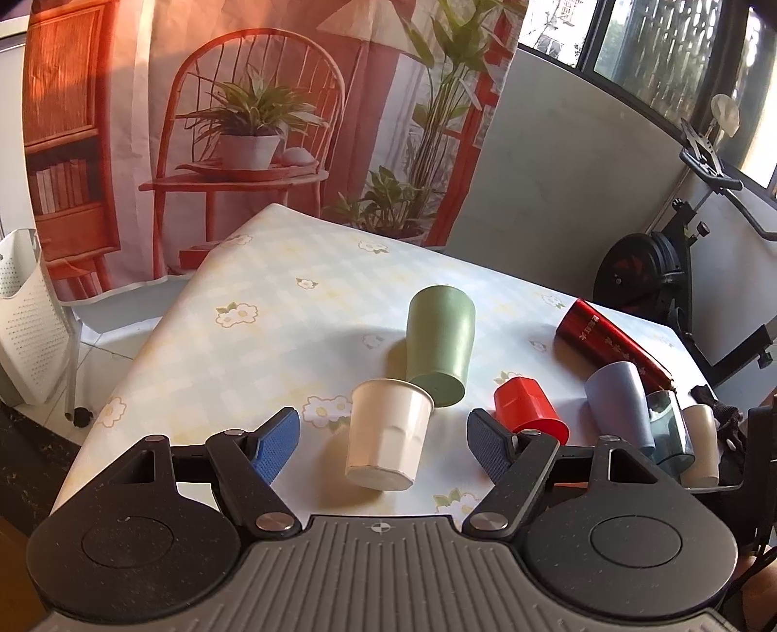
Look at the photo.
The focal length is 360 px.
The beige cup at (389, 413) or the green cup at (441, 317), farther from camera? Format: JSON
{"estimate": "green cup"}
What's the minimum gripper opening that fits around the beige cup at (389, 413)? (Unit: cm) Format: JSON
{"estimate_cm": 5.1}
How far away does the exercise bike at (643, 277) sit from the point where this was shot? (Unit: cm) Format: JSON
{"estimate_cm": 108.9}
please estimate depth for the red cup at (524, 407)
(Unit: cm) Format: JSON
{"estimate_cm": 28.0}
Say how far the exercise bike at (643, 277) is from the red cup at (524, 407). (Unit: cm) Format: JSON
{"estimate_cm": 120.6}
